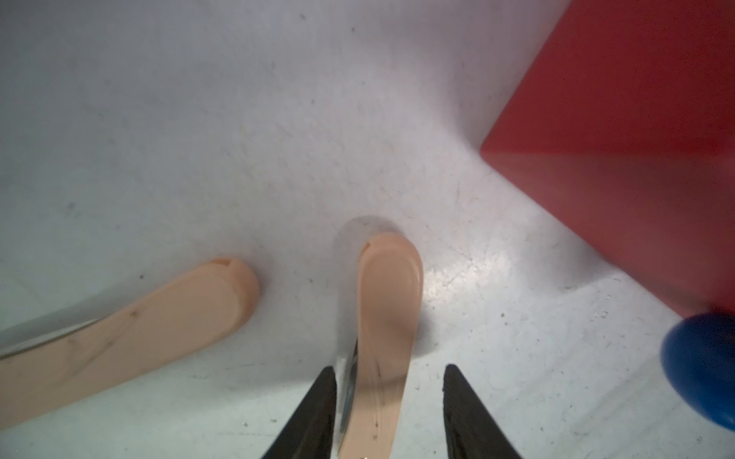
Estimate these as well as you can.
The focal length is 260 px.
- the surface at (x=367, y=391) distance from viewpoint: 9 cm
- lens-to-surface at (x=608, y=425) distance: 14 cm
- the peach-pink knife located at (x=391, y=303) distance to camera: 8 cm
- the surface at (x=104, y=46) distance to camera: 6 cm
